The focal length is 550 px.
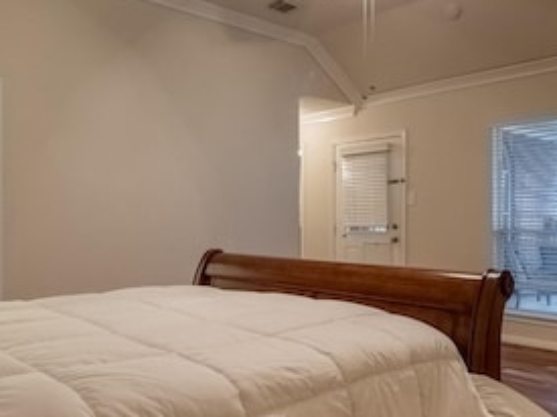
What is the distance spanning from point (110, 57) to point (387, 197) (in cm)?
332

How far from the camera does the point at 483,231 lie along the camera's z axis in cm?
527

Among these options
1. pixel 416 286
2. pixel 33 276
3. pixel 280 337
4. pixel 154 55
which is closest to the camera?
pixel 280 337

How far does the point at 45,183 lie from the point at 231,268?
1.69 meters

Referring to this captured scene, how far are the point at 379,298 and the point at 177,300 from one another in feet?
2.53

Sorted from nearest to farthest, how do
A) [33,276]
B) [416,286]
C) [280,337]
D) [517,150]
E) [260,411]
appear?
1. [260,411]
2. [280,337]
3. [416,286]
4. [33,276]
5. [517,150]

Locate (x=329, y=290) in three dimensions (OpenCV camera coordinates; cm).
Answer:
(20, 33, 222)

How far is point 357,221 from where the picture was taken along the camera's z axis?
21.0ft

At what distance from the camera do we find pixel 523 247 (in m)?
5.09

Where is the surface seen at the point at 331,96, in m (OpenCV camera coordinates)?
(0.54, -1.18, 5.77)

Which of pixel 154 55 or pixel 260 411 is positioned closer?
pixel 260 411

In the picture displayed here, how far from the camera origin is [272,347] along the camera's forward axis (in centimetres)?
138

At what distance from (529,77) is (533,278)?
1780 mm

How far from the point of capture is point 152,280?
4188mm

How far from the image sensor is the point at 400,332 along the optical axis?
1.56 meters

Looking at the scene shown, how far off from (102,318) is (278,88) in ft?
12.3

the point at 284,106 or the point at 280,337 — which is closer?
the point at 280,337

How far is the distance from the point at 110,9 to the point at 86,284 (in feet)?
6.63

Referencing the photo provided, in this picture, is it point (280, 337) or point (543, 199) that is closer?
point (280, 337)

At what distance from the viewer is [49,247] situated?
12.0 ft

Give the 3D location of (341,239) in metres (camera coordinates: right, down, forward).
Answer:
(0.73, 0.37, 6.61)

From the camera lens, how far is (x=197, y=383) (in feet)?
3.66

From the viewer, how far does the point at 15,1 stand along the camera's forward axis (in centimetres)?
356
